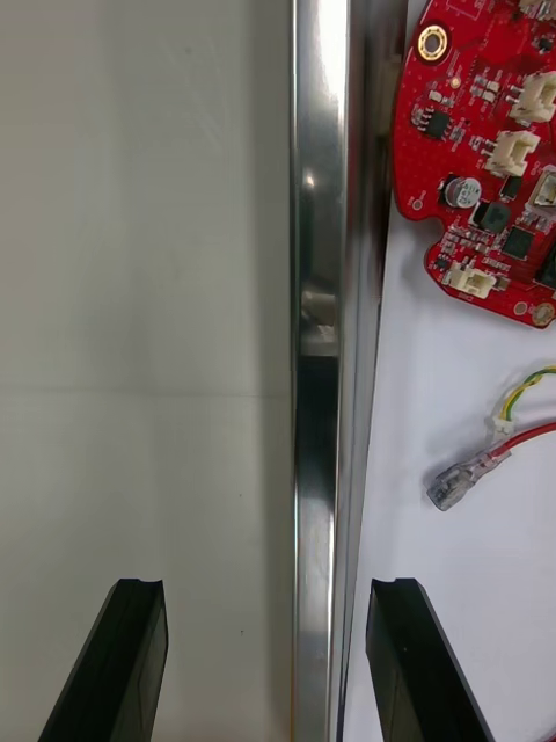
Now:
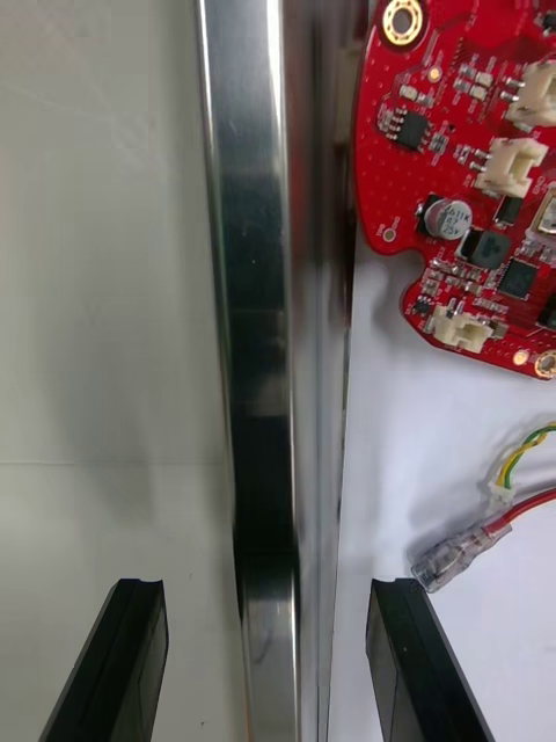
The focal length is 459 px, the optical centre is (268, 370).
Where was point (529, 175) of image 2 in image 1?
[526, 159]
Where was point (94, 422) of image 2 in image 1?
[172, 358]
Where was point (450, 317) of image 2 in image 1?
[462, 269]
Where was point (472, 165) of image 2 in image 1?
[482, 151]
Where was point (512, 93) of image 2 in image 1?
[514, 97]
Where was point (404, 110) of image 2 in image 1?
[432, 109]
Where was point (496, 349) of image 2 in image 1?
[500, 300]
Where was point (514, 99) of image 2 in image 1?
[516, 101]
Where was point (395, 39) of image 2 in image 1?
[426, 56]
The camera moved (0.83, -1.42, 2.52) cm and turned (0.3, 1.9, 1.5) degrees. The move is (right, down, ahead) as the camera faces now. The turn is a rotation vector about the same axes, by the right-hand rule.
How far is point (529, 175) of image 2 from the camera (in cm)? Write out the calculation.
In image 1: (526, 159)
Lens distortion: small
Corrected for the turn = (526, 159) rotated by (-0.3, -1.9, -1.5) degrees = (500, 159)
Disparity in x = 500 − 529 = -29 px
Pixels from centre = 500 − 268 = 232 px
Depth = (focal length × move right − pixels from centre × move ahead) ÷ disparity = (459 × 0.83 − 232 × 2.52) ÷ (-29) = (380.97 − 584.64) ÷ (-29) = -203.67 ÷ (-29) = 7.0 cm
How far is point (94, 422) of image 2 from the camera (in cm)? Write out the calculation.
In image 1: (172, 358)
Lens distortion: small
Corrected for the turn = (172, 358) rotated by (-0.3, -1.9, -1.5) degrees = (156, 363)
Disparity in x = 156 − 94 = 62 px
Pixels from centre = 156 − 268 = -112 px
Depth = (focal length × move right − pixels from centre × move ahead) ÷ disparity = (459 × 0.83 − (-112) × 2.52) ÷ 62 = (380.97 − (-282.24)) ÷ 62 = 663.21 ÷ 62 = 10.7 cm
